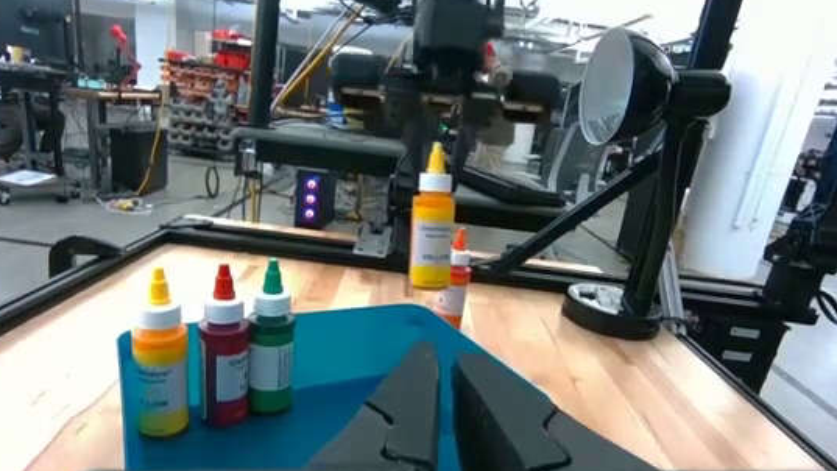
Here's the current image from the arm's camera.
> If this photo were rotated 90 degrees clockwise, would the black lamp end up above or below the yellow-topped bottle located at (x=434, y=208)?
below
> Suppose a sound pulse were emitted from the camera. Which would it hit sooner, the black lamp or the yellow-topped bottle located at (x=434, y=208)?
the yellow-topped bottle
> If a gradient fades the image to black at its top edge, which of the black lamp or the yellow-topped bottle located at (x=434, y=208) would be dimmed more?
the black lamp
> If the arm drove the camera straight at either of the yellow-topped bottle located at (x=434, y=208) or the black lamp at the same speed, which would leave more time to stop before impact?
the black lamp
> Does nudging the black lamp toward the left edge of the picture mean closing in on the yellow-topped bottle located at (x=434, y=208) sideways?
yes
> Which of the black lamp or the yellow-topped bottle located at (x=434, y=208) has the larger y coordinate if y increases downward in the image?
the yellow-topped bottle
